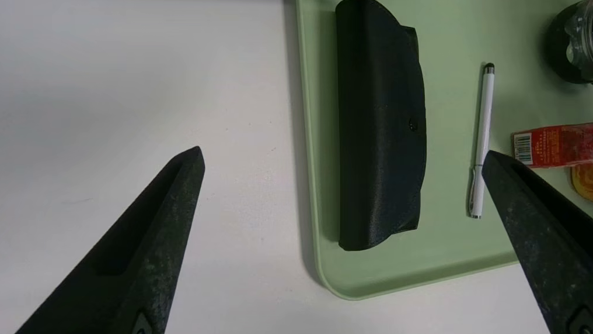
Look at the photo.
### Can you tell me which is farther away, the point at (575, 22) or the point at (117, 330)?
the point at (575, 22)

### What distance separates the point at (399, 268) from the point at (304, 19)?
about 8.2 inches

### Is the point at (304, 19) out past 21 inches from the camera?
no

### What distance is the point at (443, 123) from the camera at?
about 12.5 inches

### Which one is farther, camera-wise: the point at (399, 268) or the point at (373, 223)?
the point at (399, 268)

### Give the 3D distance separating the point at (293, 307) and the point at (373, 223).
about 3.5 inches

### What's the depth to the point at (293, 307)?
about 10.9 inches

